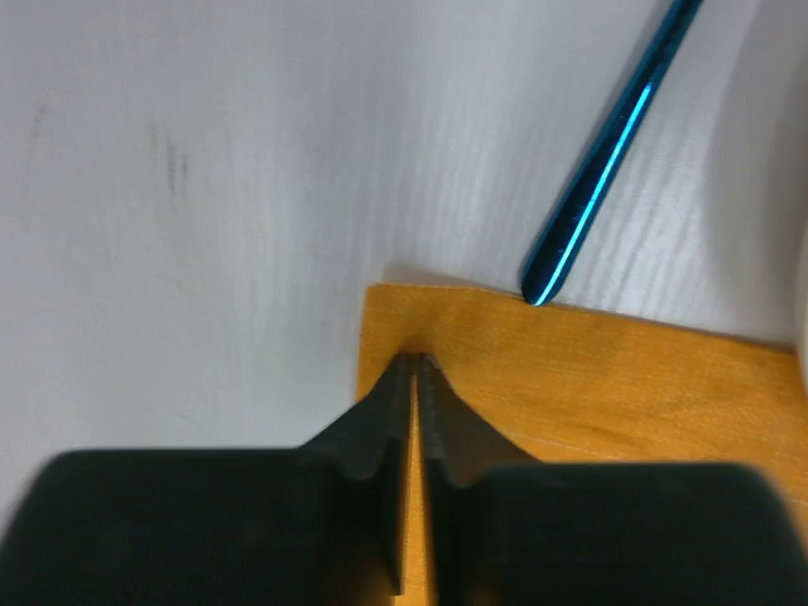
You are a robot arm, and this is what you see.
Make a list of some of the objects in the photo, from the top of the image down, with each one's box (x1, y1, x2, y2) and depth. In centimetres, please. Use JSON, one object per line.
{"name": "blue metallic utensil", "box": [521, 0, 702, 306], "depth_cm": 12.7}
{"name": "orange cloth", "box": [359, 284, 808, 605], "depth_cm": 14.4}

